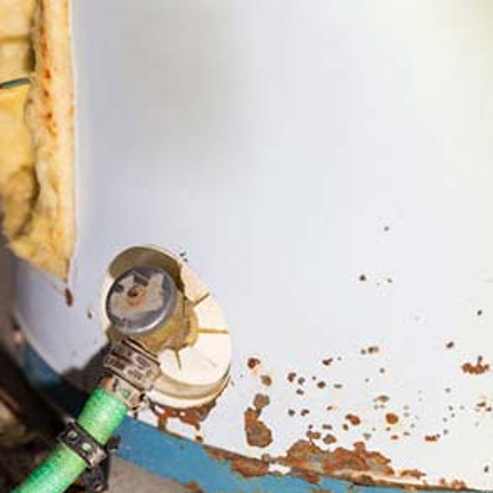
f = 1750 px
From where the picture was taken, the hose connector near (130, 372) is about 1.04 m away.
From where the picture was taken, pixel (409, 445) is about 1.03 m away.
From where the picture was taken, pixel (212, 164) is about 1.01 m away.
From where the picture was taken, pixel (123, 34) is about 1.01 m away.
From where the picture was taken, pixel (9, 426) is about 1.18 m away.
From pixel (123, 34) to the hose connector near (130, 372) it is 0.20 m.
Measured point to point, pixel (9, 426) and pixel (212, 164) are 0.27 m apart.
